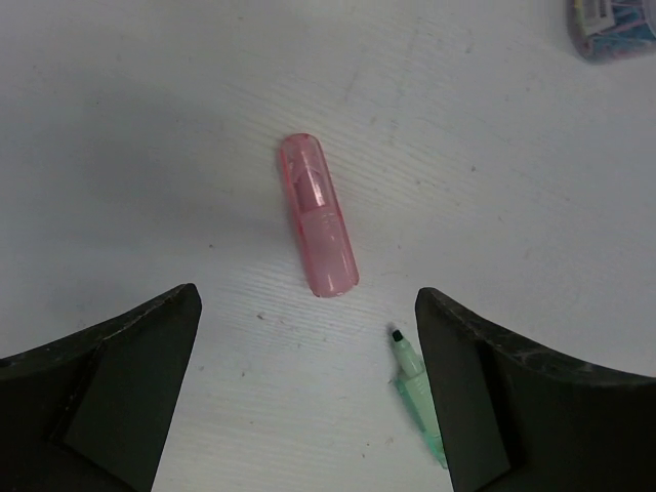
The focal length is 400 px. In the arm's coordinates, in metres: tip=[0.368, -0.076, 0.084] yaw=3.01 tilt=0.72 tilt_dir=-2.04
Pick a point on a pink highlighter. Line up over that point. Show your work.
Pink highlighter: at (329, 261)
Where the gripper would land: (275, 254)
Error right in the image ≈ 0.025 m
Error up in the image ≈ -0.002 m
Image right, in the arm's axes = (cos(yaw), sin(yaw)) = (cos(3.01), sin(3.01)) = (-0.991, 0.131)
Image up, in the arm's axes = (-sin(yaw), cos(yaw)) = (-0.131, -0.991)
Move = error right · image right + error up · image up = 0.025 · (-0.991, 0.131) + (-0.002) · (-0.131, -0.991) = (-0.025, 0.005) m
New position = tip + move = (0.368, -0.076) + (-0.025, 0.005) = (0.343, -0.071) m
Length of the move = √((-0.025)² + 0.005²) = 0.025 m
Lined up before the move (within 0.02 m)? 0.025 ≥ 0.02, so no
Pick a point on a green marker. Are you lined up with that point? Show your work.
Green marker: at (413, 384)
Where the gripper would land: (275, 254)
Error right in the image ≈ 0.081 m
Error up in the image ≈ -0.083 m
Image right, in the arm's axes = (cos(yaw), sin(yaw)) = (cos(3.01), sin(3.01)) = (-0.991, 0.131)
Image up, in the arm's axes = (-sin(yaw), cos(yaw)) = (-0.131, -0.991)
Move = error right · image right + error up · image up = 0.081 · (-0.991, 0.131) + (-0.083) · (-0.131, -0.991) = (-0.069, 0.093) m
New position = tip + move = (0.368, -0.076) + (-0.069, 0.093) = (0.299, 0.017) m
Length of the move = √((-0.069)² + 0.093²) = 0.116 m
Lined up (within 0.02 m)? 0.116 ≥ 0.02, so no
